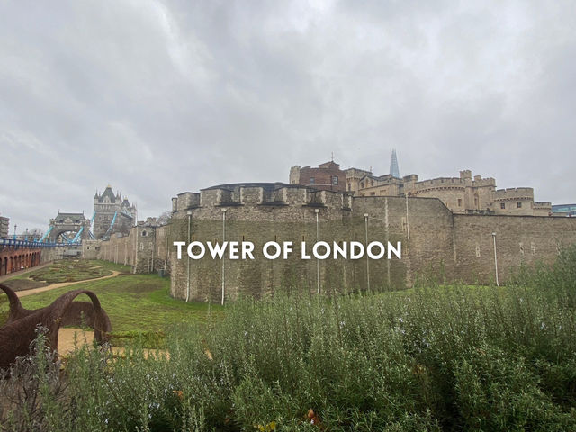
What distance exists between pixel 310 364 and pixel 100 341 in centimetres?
626

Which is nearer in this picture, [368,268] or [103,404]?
[103,404]

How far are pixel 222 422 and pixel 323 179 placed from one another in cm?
3437

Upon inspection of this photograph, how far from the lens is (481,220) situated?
24000 millimetres

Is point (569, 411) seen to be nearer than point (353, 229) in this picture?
Yes

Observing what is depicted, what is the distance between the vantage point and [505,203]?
39875mm

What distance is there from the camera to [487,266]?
2373 cm

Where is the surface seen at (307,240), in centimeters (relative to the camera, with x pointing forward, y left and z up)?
(1844, -109, -140)

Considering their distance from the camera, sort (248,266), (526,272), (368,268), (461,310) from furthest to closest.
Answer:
(368,268) → (248,266) → (526,272) → (461,310)

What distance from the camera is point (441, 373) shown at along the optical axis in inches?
127

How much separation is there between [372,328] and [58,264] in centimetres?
5240

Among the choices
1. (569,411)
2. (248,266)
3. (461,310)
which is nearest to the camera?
(569,411)

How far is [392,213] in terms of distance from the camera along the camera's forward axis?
22.2 metres

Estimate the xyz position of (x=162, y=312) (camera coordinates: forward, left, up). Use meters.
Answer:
(16.09, 6.20, -4.78)

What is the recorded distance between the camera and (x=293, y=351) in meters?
3.73

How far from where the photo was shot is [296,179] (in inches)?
1521

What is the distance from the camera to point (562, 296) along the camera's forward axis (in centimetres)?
569

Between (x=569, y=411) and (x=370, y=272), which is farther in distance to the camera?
(x=370, y=272)

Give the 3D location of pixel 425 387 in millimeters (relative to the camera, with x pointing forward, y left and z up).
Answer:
(2643, -1112, -1390)

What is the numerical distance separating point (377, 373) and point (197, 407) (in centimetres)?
171

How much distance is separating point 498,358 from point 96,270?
43.4 metres

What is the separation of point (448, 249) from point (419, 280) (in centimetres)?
2024

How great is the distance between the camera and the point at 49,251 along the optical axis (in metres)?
60.0
